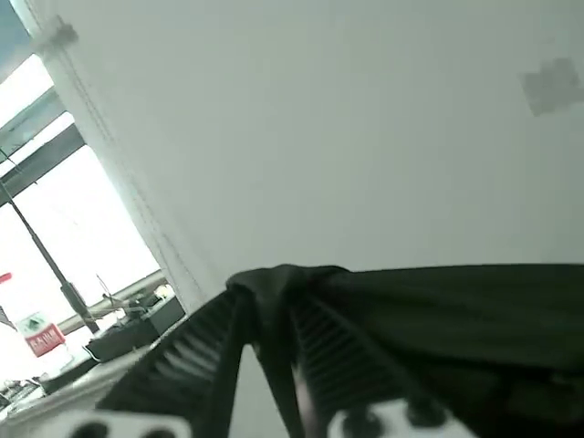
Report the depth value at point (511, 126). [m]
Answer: Looks like 0.604m.
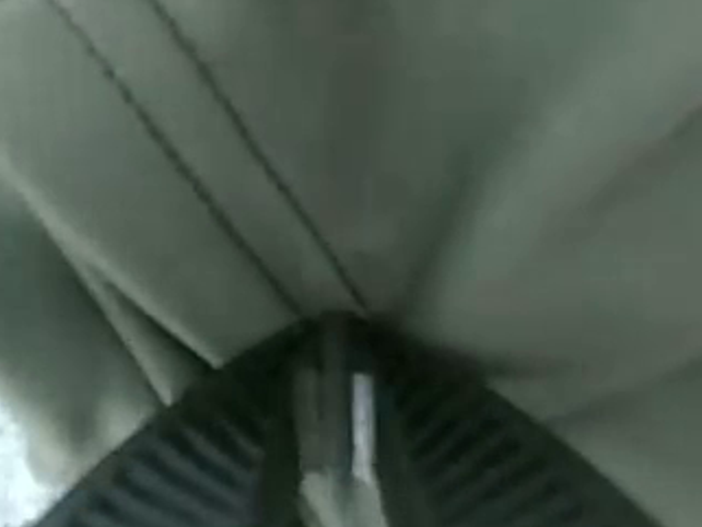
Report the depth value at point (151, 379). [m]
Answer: Looks like 0.125m.
